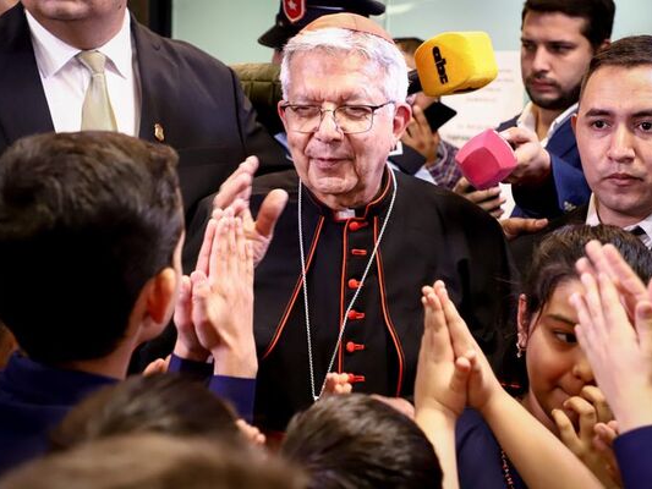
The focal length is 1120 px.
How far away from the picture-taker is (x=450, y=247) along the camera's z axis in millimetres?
2144

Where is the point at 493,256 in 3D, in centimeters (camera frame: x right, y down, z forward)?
(32, 2, 214)

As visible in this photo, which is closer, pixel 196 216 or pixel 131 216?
pixel 131 216

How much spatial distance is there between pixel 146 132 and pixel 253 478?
1622 mm

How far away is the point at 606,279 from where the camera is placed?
1.42 meters

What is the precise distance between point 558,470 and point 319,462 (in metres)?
0.52

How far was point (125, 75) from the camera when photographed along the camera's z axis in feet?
7.40

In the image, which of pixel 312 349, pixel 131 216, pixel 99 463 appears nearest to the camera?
pixel 99 463

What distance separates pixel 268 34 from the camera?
3.03 meters

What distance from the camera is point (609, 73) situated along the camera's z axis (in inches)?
82.5

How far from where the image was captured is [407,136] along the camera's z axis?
3.53 metres

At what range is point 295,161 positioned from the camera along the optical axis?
2.07m

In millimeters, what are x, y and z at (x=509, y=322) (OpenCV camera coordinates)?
(342, 145, 2091)

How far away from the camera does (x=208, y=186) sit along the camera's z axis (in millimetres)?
2280

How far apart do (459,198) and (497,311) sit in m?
0.25

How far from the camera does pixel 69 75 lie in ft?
7.20

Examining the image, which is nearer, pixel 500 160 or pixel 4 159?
pixel 4 159

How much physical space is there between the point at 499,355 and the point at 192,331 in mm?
629

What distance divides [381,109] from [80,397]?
0.99 m

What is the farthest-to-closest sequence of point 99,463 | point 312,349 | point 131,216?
point 312,349 > point 131,216 > point 99,463

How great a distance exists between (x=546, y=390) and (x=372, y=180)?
21.7 inches

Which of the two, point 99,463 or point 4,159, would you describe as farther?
point 4,159

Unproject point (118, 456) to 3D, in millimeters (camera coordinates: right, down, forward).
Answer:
(-118, 121, 639)
